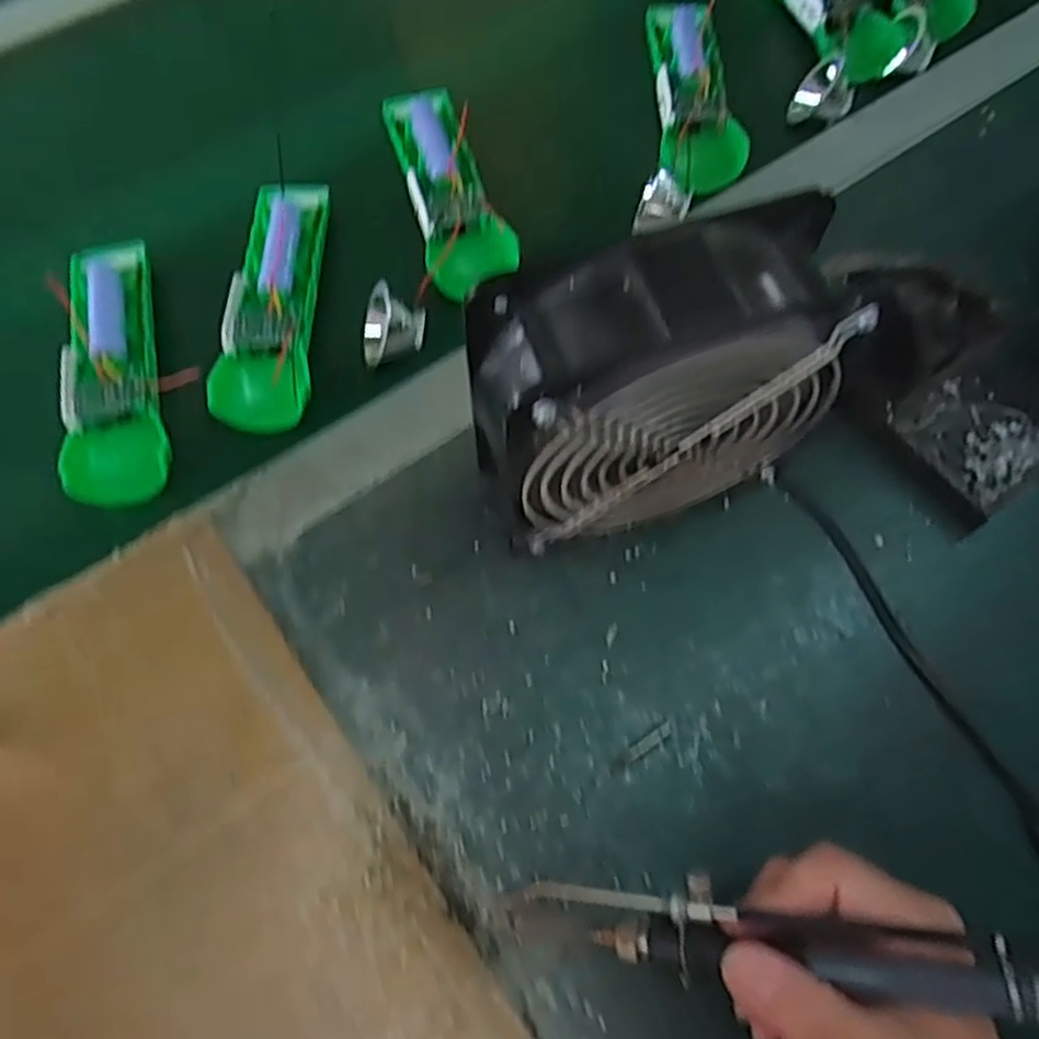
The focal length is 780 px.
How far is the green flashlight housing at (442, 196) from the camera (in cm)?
46.3
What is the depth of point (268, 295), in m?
0.431
